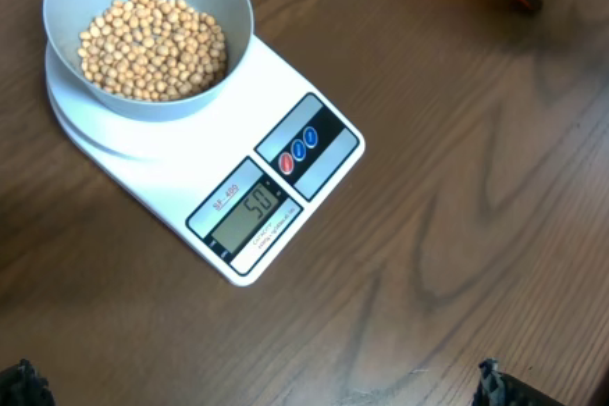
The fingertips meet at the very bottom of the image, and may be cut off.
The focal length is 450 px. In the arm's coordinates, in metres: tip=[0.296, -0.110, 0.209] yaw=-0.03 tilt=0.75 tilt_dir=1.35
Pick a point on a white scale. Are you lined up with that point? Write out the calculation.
White scale: pixel (235, 168)
Where the gripper would land if lowered vertically: (207, 375)
Error right in the image ~ 0.013 m
Error up in the image ~ 0.138 m
Image right, in the arm's axes = (cos(yaw), sin(yaw)) = (cos(-0.03), sin(-0.03)) = (1.000, -0.030)
Image up, in the arm's axes = (-sin(yaw), cos(yaw)) = (0.030, 1.000)
Move = error right * image right + error up * image up = 0.013 * (1.000, -0.030) + 0.138 * (0.030, 1.000) = (0.017, 0.138) m
New position = tip + move = (0.296, -0.110) + (0.017, 0.138) = (0.313, 0.028) m
Length of the move = sqrt(0.017**2 + 0.138**2) = 0.139 m
Lined up (within 0.02 m)? 0.139 >= 0.02, so no
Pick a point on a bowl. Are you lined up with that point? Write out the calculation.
Bowl: pixel (77, 14)
Where the gripper would land if lowered vertically: (207, 375)
Error right in the image ~ -0.092 m
Error up in the image ~ 0.214 m
Image right, in the arm's axes = (cos(yaw), sin(yaw)) = (cos(-0.03), sin(-0.03)) = (1.000, -0.030)
Image up, in the arm's axes = (-sin(yaw), cos(yaw)) = (0.030, 1.000)
Move = error right * image right + error up * image up = -0.092 * (1.000, -0.030) + 0.214 * (0.030, 1.000) = (-0.086, 0.217) m
New position = tip + move = (0.296, -0.110) + (-0.086, 0.217) = (0.210, 0.107) m
Length of the move = sqrt((-0.086)**2 + 0.217**2) = 0.233 m
Lined up (within 0.02 m)? 0.233 >= 0.02, so no
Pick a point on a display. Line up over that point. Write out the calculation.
Display: pixel (250, 212)
Where the gripper would land if lowered vertically: (207, 375)
Error right in the image ~ 0.025 m
Error up in the image ~ 0.109 m
Image right, in the arm's axes = (cos(yaw), sin(yaw)) = (cos(-0.03), sin(-0.03)) = (1.000, -0.030)
Image up, in the arm's axes = (-sin(yaw), cos(yaw)) = (0.030, 1.000)
Move = error right * image right + error up * image up = 0.025 * (1.000, -0.030) + 0.109 * (0.030, 1.000) = (0.028, 0.108) m
New position = tip + move = (0.296, -0.110) + (0.028, 0.108) = (0.324, -0.002) m
Length of the move = sqrt(0.028**2 + 0.108**2) = 0.112 m
Lined up to begin with (within 0.02 m)? 0.112 >= 0.02, so no
